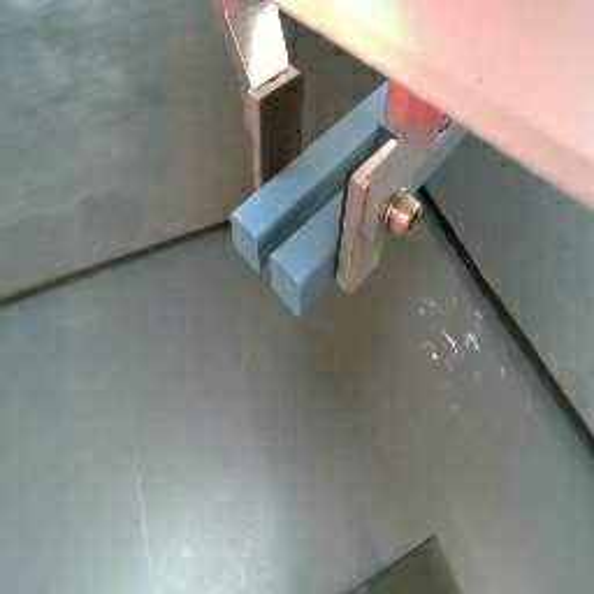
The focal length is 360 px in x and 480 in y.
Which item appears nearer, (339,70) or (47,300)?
(47,300)

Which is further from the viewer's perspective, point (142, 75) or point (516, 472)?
point (142, 75)

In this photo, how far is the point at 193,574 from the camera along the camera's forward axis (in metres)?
0.19

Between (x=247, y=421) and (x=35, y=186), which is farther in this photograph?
(x=35, y=186)

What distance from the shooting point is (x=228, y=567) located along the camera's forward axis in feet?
0.61

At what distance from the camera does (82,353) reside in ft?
0.79

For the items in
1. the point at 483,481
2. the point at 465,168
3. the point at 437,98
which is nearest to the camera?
the point at 437,98

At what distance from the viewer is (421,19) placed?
62mm

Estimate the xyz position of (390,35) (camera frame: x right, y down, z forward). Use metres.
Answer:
(0.018, -0.036, 0.066)

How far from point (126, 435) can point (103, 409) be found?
0.02m

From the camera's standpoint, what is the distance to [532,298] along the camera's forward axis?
23.7 centimetres

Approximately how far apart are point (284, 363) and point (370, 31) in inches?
7.28

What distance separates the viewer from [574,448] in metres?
0.21

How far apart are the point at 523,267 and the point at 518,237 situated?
0.054 feet

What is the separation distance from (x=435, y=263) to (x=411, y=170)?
0.19 m

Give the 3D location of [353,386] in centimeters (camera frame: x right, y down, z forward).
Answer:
(4.1, 4.2, 23.3)

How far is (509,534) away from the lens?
195 millimetres

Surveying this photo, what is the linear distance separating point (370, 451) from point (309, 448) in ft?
0.12

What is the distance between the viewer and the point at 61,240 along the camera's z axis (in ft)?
0.84

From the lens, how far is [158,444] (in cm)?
21.5

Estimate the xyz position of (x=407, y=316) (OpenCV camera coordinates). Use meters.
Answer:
(0.083, 0.009, 0.256)

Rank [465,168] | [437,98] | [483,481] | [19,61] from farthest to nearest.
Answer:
[465,168]
[19,61]
[483,481]
[437,98]

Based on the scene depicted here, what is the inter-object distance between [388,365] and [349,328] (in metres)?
0.03
